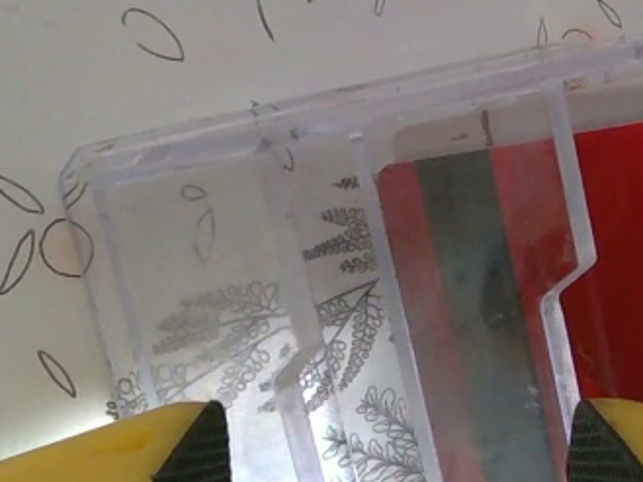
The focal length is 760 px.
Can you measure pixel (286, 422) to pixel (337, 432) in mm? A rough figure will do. approximately 9 millimeters
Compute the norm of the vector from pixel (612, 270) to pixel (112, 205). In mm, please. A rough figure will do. approximately 73 millimeters
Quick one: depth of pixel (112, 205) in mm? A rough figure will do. approximately 118 millimeters
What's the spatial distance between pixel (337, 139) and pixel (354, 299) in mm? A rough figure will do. approximately 27 millimeters
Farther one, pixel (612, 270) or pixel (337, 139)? pixel (337, 139)
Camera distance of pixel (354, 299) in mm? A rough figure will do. approximately 132 millimeters
